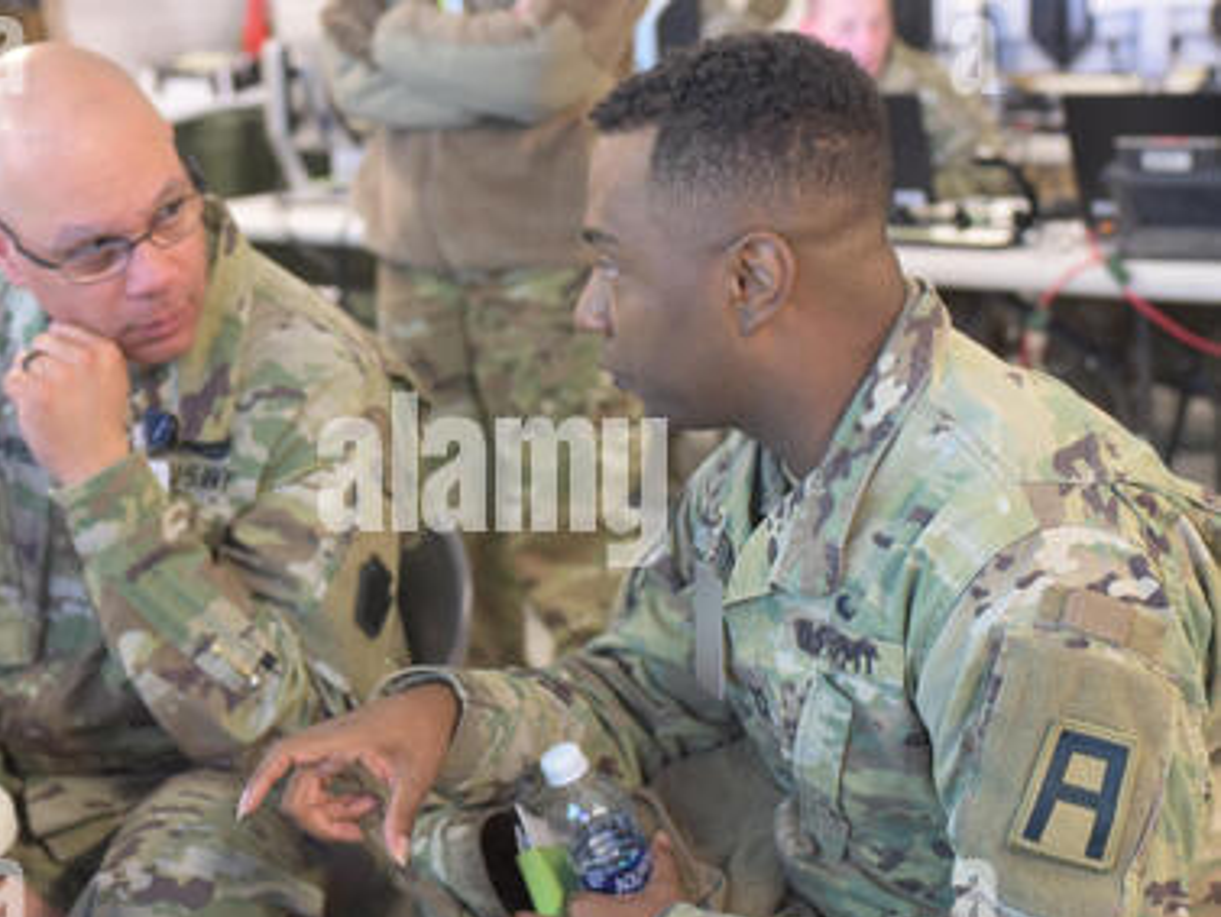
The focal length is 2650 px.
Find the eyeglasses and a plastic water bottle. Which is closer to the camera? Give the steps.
Eyeglasses: pixel (114, 247), depth: about 216.3 cm
Plastic water bottle: pixel (594, 824), depth: about 188.1 cm
Compare the depths: 188.1 < 216.3
Closer: plastic water bottle
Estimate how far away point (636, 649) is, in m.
2.062
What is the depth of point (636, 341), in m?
1.851
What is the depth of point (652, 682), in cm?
205.3
